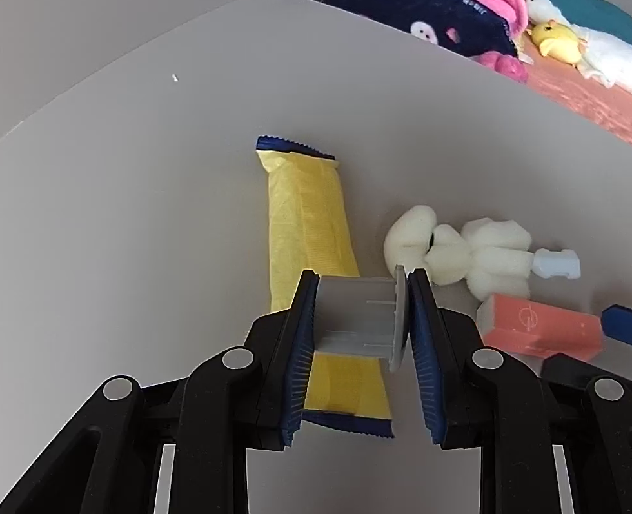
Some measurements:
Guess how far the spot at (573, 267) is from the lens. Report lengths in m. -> 0.188
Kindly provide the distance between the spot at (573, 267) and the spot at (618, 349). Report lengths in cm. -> 5.8
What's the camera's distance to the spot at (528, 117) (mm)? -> 292
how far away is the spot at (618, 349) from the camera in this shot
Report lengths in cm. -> 17.5
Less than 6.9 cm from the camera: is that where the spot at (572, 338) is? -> No
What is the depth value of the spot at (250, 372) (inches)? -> 3.2
